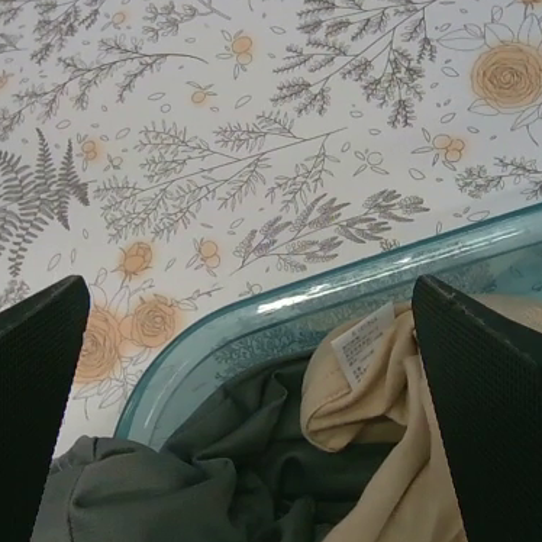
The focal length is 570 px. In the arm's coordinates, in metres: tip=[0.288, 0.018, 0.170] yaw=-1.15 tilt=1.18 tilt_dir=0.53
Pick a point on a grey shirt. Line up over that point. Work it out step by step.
Grey shirt: pixel (210, 486)
Where the gripper would land: (303, 322)
Offset right in the image ≈ -0.032 m
Offset up in the image ≈ -0.058 m
Image right, in the arm's axes = (cos(yaw), sin(yaw)) = (cos(-1.15), sin(-1.15)) = (0.408, -0.913)
Image up, in the arm's axes = (-sin(yaw), cos(yaw)) = (0.913, 0.408)
Move = offset right × image right + offset up × image up = -0.032 × (0.408, -0.913) + (-0.058) × (0.913, 0.408) = (-0.066, 0.006) m
New position = tip + move = (0.288, 0.018) + (-0.066, 0.006) = (0.222, 0.024) m
Length of the move = √((-0.066)² + 0.006²) = 0.066 m
Lined up already (within 0.02 m)? 0.066 ≥ 0.02, so no
